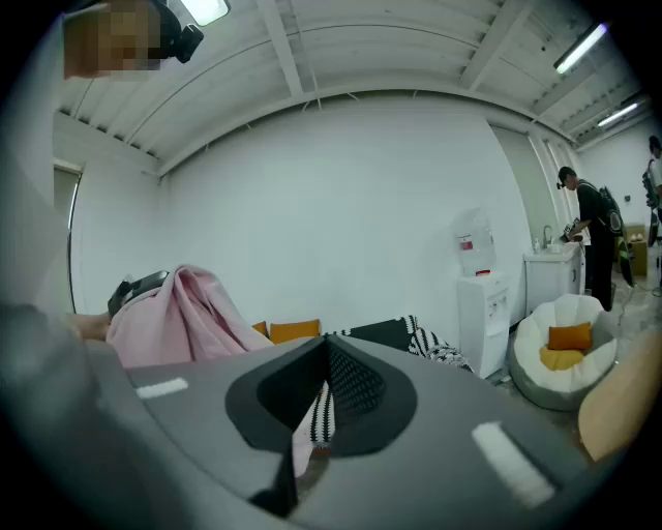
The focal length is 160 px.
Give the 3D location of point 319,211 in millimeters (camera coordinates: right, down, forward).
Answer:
(-72, -437, 1316)

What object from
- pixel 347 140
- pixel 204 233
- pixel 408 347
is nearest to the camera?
pixel 408 347

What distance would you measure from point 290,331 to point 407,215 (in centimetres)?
140.8

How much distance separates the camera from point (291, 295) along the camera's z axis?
1345mm

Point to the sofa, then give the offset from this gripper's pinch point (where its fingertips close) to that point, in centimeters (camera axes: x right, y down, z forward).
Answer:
[404,336], offset (65.8, 57.6, 105.0)

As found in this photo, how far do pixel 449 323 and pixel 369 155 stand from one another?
1732 mm

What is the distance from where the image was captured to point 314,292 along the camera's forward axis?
132.0 centimetres

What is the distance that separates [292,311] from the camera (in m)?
1.343

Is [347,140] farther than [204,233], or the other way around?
[204,233]

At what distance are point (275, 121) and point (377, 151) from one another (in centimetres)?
119.7

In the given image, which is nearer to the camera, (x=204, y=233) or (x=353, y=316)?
(x=353, y=316)

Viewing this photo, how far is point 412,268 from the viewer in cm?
122.7

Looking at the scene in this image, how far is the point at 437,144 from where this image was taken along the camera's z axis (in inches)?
46.46

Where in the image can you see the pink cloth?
[175, 310]

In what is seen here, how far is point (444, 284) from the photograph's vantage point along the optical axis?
1.192 m

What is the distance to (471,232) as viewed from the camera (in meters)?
0.938

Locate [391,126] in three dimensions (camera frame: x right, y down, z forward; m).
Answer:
(0.655, -1.380, 1.231)

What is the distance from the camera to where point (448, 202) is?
1.182 m

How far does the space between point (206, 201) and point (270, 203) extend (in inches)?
34.52
